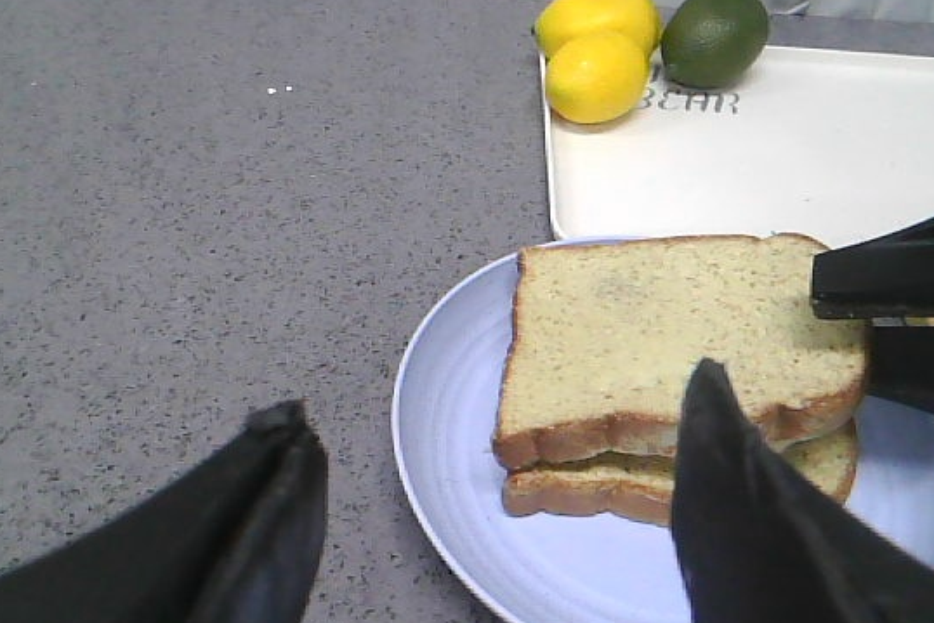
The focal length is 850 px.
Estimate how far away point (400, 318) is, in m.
0.416
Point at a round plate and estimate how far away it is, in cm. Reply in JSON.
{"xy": [483, 471], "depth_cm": 34.4}
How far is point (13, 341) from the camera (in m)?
0.384
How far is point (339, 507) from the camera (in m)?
0.333
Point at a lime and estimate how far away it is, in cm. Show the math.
Location: (716, 35)
Endpoints: (678, 11), (749, 67)
Size in the image = √((749 − 678)² + (67 − 11)²) = 90 px
Real size ≈ 6.2 cm
Distance = focal length × real size / size in the image = 850 × 6.2 / 90 = 58.6 cm
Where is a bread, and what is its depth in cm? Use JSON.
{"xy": [664, 332], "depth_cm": 34.4}
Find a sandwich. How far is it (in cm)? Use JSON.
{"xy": [639, 491], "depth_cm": 32.7}
